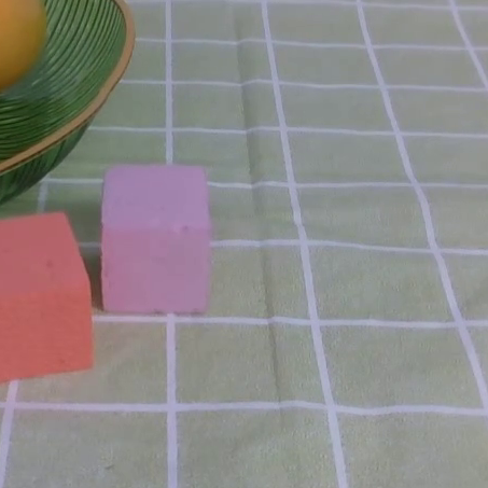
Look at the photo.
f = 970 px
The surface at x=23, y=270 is 34 mm above the table.
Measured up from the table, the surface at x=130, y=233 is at 32 mm.
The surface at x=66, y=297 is 30 mm above the table.
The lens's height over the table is 217 mm.
